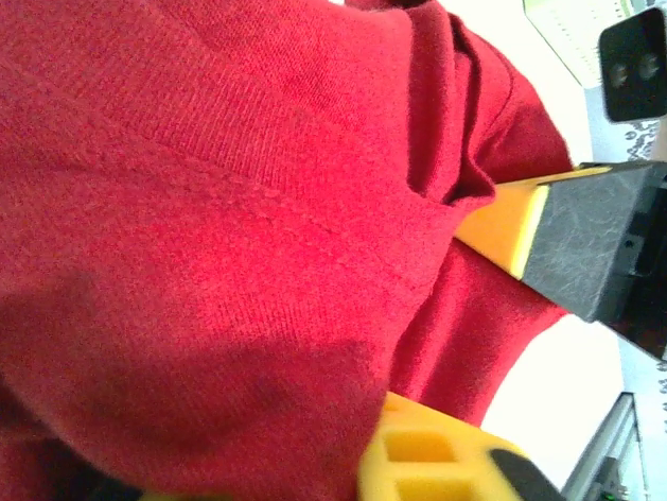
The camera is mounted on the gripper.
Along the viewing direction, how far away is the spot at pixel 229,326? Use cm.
6.5 centimetres.
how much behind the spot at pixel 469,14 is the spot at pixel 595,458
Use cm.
12.9 centimetres.
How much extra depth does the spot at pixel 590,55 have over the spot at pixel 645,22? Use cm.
35.3 centimetres.
